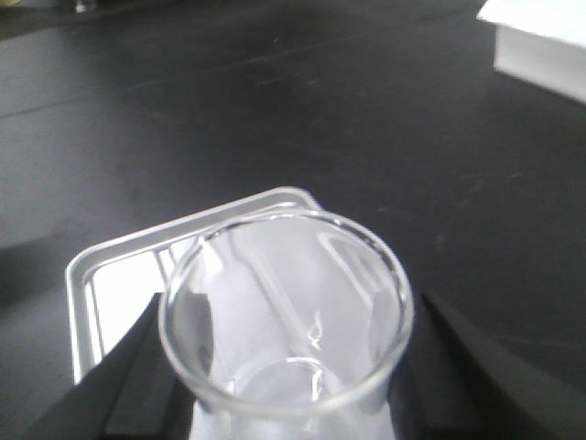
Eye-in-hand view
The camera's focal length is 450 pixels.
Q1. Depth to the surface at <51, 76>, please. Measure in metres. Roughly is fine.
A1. 0.49

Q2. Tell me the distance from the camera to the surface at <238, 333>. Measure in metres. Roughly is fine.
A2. 0.12

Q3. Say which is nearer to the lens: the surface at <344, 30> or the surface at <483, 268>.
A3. surface at <483, 268>

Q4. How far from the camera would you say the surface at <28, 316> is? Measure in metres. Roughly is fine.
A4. 0.23

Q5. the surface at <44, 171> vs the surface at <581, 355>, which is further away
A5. surface at <44, 171>

